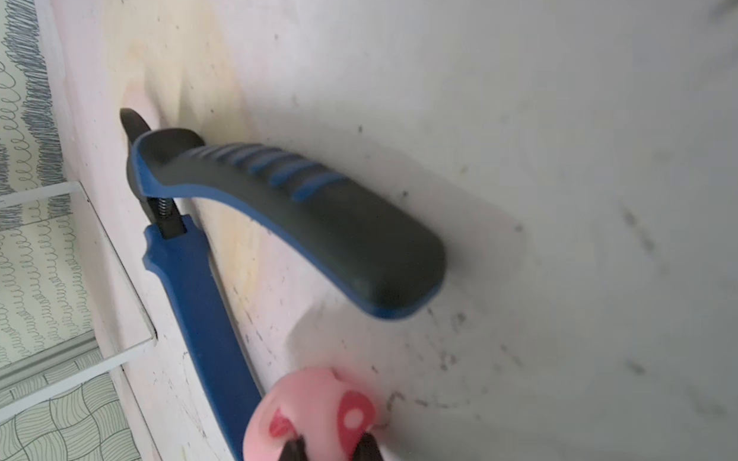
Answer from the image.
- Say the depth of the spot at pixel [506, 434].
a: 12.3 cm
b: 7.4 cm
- b: 7.4 cm
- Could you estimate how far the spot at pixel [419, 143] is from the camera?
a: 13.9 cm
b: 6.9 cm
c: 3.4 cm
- b: 6.9 cm
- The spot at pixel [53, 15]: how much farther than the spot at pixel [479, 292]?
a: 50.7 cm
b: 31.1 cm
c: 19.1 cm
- c: 19.1 cm
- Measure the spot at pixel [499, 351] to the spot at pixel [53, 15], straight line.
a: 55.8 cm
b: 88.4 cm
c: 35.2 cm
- c: 35.2 cm
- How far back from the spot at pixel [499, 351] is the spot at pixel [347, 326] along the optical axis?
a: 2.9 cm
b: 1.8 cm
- a: 2.9 cm
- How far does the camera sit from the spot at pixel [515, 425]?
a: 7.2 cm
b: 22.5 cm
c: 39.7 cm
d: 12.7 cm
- a: 7.2 cm
